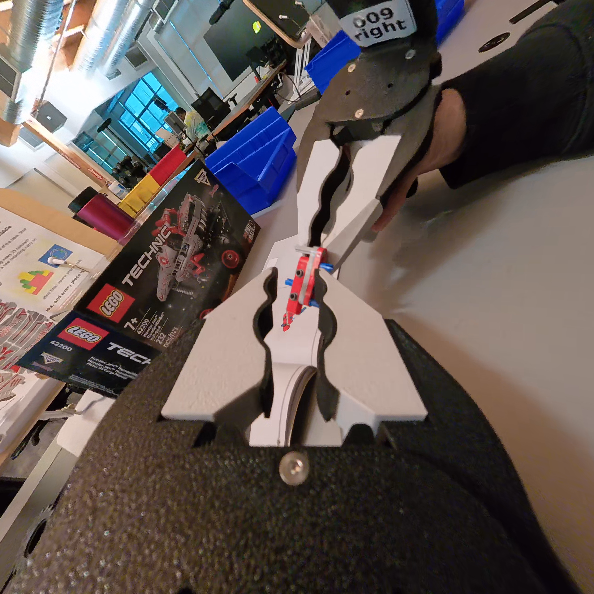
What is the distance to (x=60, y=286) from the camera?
0.334m

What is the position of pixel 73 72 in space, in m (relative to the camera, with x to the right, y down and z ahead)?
(-4.432, -4.457, 4.948)

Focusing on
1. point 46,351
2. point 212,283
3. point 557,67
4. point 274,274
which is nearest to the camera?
point 274,274

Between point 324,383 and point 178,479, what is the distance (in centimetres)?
4.2

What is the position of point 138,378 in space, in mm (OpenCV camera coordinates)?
(-46, 24, 72)

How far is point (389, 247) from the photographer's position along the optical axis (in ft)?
0.794

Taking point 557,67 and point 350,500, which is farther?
point 557,67

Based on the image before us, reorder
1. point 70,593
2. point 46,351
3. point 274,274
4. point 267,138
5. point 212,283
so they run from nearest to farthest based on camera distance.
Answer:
1. point 70,593
2. point 274,274
3. point 46,351
4. point 212,283
5. point 267,138

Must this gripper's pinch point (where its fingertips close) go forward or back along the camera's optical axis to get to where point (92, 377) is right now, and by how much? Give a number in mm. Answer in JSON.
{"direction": "forward", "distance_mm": 118}

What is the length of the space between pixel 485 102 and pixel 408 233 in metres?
0.102

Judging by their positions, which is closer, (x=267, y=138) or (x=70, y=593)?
(x=70, y=593)

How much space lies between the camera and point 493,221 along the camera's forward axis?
194 millimetres

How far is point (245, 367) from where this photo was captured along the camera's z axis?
0.249 feet

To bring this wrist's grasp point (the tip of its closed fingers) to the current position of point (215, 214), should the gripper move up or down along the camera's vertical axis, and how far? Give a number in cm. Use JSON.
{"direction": "up", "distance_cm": 10.8}

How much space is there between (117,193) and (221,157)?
1808 mm

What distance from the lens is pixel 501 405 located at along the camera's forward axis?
131 millimetres

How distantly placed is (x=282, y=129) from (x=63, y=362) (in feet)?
1.841

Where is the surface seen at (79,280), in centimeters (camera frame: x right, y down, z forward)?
(-30.1, -2.3, 34.5)

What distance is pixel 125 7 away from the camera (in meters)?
4.560

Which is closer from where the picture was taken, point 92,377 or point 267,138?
point 92,377

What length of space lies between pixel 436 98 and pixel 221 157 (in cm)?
61.8

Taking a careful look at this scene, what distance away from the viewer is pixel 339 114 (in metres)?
0.174

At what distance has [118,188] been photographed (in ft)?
6.337

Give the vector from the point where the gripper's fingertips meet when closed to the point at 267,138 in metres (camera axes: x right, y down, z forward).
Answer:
(-0.068, -0.348, 0.417)

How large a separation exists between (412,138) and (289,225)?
0.258m

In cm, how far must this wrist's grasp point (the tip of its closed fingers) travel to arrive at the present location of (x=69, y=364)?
26.9

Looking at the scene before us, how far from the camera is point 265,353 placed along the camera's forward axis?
80 mm
